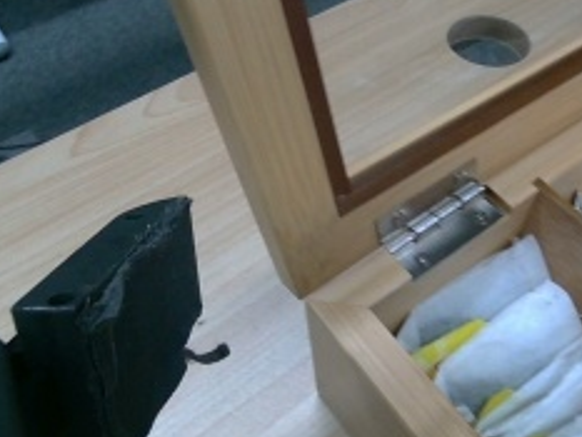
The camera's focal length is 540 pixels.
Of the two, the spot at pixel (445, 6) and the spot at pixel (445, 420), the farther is the spot at pixel (445, 6).
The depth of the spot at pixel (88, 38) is 146 cm.
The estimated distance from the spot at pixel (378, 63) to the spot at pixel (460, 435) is 24 cm.
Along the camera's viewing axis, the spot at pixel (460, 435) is 12 cm out.
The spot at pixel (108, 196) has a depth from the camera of 27 cm.
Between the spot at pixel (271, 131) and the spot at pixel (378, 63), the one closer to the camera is the spot at pixel (271, 131).
